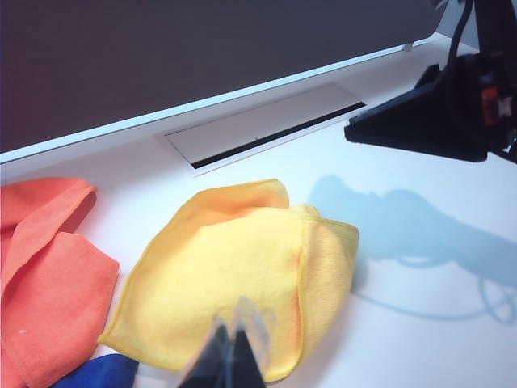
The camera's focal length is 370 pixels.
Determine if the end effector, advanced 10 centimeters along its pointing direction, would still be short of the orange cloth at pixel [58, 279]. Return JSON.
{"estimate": true}
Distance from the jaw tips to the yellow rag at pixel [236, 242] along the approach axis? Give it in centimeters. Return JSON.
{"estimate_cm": 21.5}
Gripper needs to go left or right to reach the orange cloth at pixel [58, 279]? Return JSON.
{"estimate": "left"}
